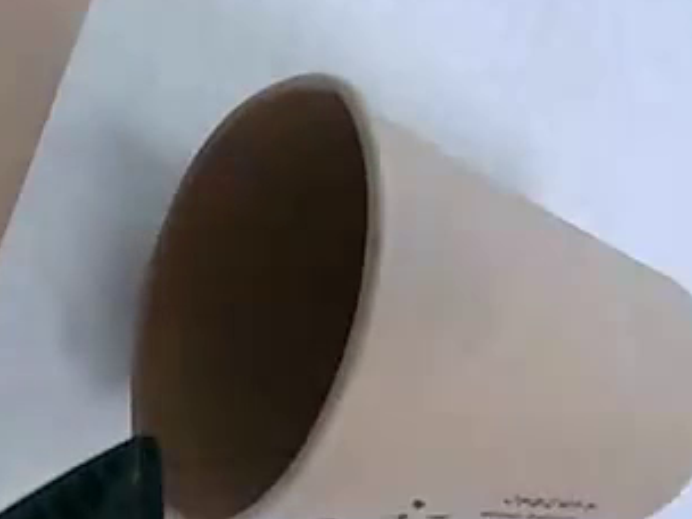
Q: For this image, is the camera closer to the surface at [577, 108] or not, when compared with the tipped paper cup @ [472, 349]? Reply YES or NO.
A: NO
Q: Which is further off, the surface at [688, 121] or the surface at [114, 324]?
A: the surface at [688, 121]
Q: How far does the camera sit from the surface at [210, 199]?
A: 180 millimetres
